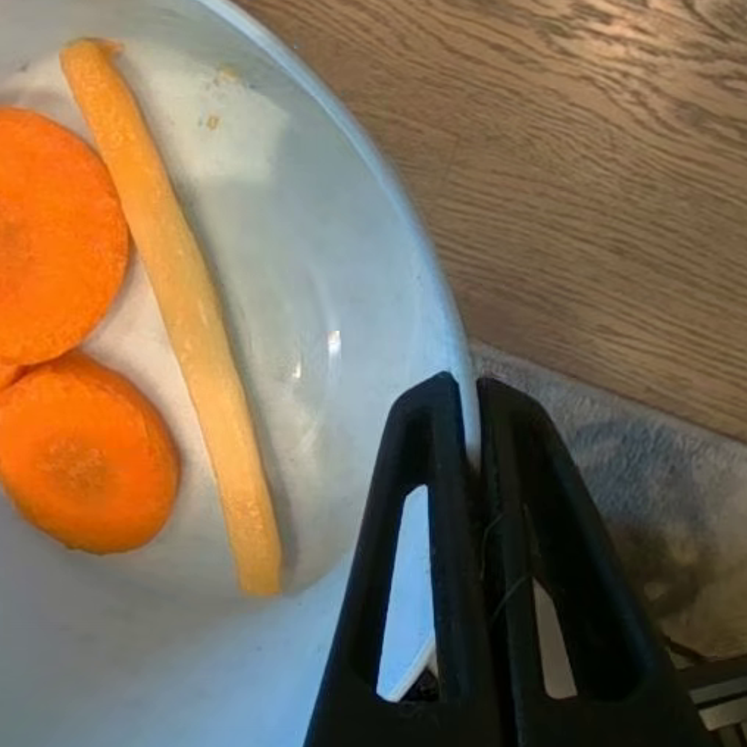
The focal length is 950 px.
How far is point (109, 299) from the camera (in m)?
0.153
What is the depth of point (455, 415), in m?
0.114
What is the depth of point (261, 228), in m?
0.149
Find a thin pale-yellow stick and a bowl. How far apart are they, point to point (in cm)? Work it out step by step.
Thin pale-yellow stick: pixel (124, 140), depth ≈ 14.2 cm
Bowl: pixel (90, 669), depth ≈ 15.9 cm
Gap across the image ≈ 8.4 cm
Depth gap = 15.9 − 14.2 = 1.7 cm
Distance = √(gap across the image² + depth gap²) = √(8.4² + 1.7²) = 8.6 cm
